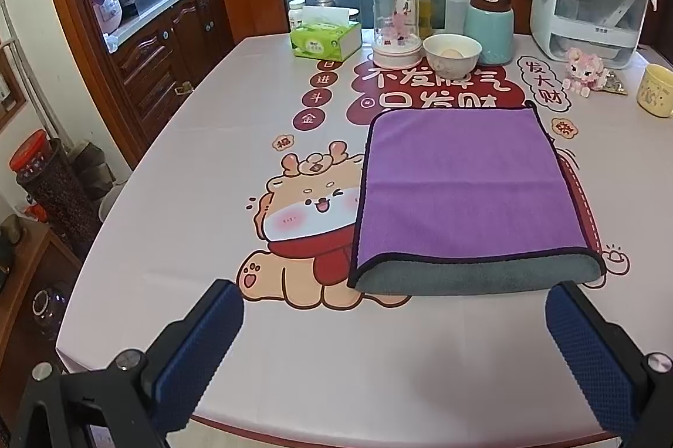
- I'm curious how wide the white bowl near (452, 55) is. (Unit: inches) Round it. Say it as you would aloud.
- four inches
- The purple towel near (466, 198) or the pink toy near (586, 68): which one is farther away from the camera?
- the pink toy
